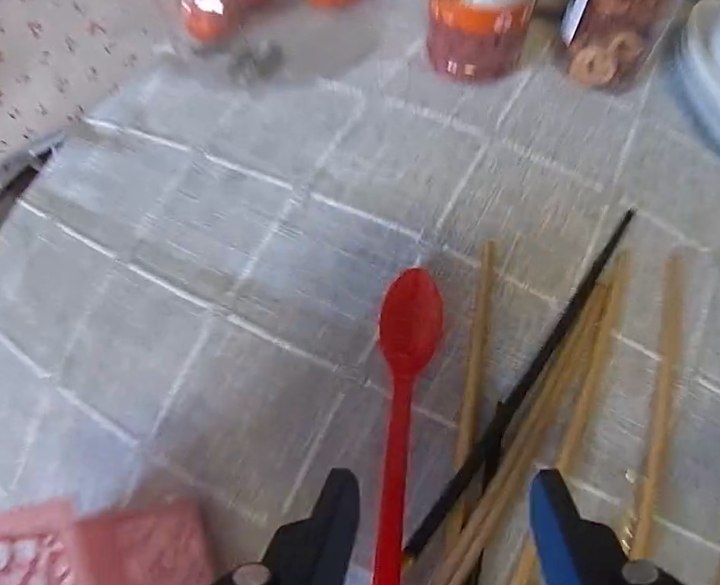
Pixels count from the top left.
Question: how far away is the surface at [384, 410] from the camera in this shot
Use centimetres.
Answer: Roughly 19.9cm from the viewpoint.

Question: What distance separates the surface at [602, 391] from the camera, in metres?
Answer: I'd say 0.194m.

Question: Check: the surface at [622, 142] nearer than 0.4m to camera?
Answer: Yes

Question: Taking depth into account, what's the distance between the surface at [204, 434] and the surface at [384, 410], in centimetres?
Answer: The distance is about 8.1cm.

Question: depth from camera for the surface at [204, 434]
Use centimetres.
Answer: It's about 20.1cm away.

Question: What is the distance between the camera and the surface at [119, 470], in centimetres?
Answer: I'd estimate 19.7cm.

